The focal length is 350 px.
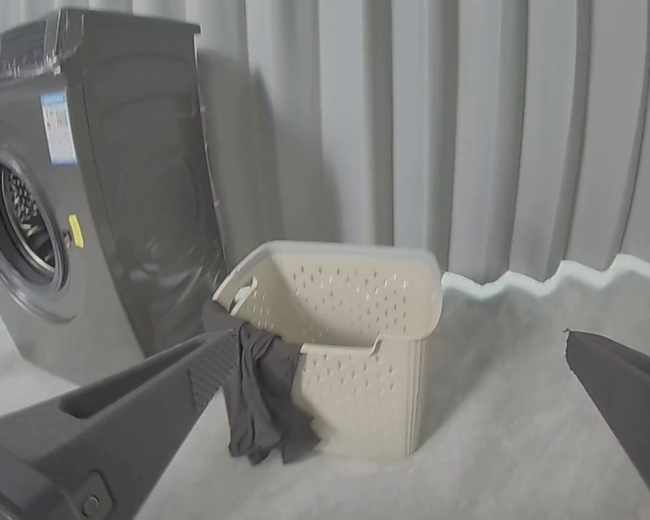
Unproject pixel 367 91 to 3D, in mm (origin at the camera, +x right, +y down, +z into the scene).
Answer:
(104, -441, 848)

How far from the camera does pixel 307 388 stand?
63.2cm

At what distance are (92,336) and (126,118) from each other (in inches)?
18.64

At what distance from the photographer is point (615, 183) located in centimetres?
84.1

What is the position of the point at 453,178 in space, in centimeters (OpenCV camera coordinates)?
(37.7, -23.0, 96.4)

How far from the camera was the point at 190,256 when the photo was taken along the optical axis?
864mm

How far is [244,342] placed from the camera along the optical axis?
0.566 meters

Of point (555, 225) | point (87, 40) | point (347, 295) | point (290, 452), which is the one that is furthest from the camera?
point (555, 225)

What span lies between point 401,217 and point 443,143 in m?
0.272

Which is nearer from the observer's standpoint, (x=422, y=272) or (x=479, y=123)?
(x=422, y=272)

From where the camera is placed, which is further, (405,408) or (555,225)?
(555,225)

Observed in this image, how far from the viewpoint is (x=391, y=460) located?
0.702m

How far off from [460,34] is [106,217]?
3.050 feet

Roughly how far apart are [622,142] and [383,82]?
75.7 centimetres

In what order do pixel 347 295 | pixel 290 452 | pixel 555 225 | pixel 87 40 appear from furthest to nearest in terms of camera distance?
pixel 555 225 → pixel 347 295 → pixel 290 452 → pixel 87 40

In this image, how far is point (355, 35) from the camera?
78.3 centimetres

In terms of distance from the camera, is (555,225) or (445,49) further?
(555,225)

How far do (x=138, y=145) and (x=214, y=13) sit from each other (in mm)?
499

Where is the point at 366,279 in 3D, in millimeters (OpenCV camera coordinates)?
(88, 43, 772)

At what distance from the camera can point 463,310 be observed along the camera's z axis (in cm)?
106.1

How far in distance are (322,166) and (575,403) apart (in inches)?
37.20

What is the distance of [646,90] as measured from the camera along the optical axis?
66.5 centimetres

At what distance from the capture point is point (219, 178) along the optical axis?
105.6cm
